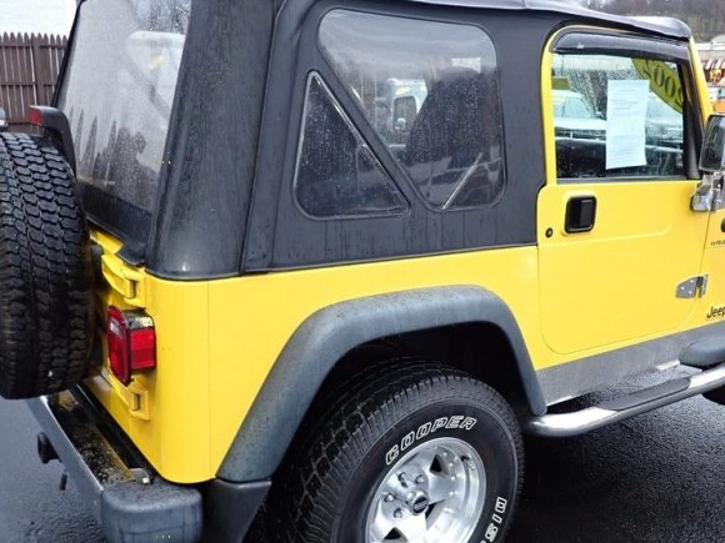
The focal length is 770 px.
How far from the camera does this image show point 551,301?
9.00ft

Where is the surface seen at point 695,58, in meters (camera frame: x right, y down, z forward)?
(1.46, -0.94, 3.30)

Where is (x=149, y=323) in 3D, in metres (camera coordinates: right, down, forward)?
(-0.57, 0.14, 2.09)

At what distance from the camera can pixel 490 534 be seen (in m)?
2.64

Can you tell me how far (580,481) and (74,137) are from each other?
2.64 m

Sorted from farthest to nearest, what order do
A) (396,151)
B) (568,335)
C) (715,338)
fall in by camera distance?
(715,338)
(568,335)
(396,151)

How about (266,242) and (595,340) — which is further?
(595,340)

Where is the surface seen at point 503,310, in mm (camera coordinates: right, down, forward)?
(468, 129, 2524)

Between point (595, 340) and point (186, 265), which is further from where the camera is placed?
point (595, 340)

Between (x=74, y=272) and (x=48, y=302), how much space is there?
0.35ft

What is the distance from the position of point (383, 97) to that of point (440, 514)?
4.69ft

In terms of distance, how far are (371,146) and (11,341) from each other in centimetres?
117

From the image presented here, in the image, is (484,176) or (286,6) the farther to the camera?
(484,176)

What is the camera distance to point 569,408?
12.1 ft

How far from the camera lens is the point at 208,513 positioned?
2216mm

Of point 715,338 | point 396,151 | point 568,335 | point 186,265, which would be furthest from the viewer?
point 715,338

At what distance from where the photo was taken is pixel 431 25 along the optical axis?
241 centimetres

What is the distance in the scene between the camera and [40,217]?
7.17ft

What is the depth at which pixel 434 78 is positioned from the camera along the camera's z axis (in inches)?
96.2

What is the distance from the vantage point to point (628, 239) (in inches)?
116

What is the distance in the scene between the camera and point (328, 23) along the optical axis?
219cm

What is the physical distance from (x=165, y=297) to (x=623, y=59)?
2.00 metres

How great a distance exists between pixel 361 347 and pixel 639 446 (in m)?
1.99
